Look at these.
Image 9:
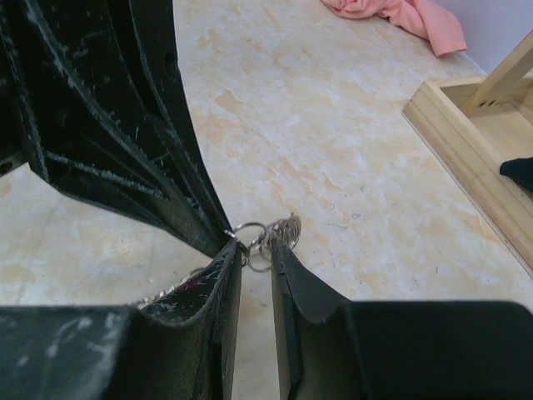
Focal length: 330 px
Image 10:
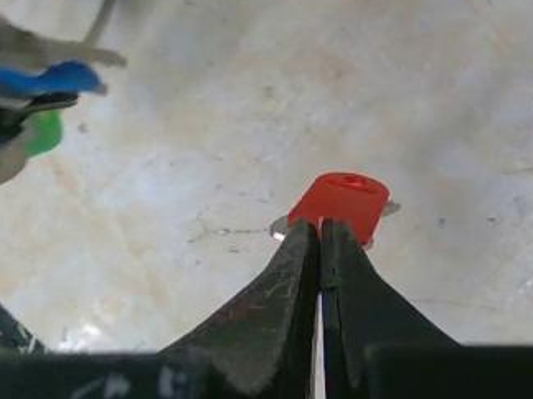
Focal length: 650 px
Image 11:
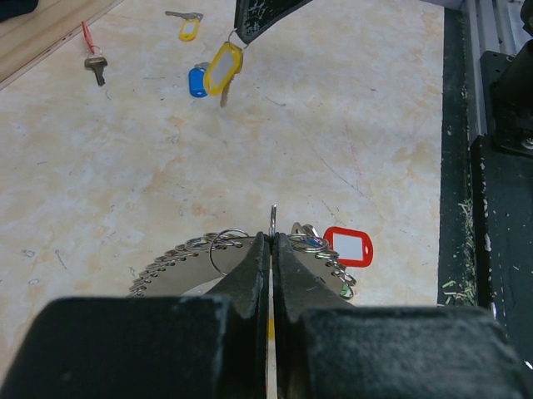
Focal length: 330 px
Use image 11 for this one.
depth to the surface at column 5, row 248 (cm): 25
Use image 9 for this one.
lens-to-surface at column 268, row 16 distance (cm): 50
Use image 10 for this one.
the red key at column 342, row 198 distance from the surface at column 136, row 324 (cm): 13
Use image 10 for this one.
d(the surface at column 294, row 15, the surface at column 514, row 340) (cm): 14
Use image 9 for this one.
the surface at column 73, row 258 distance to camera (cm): 24
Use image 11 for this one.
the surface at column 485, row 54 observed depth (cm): 45
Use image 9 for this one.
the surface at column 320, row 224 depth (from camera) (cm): 31
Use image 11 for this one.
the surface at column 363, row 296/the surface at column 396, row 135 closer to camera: surface at column 363, row 296
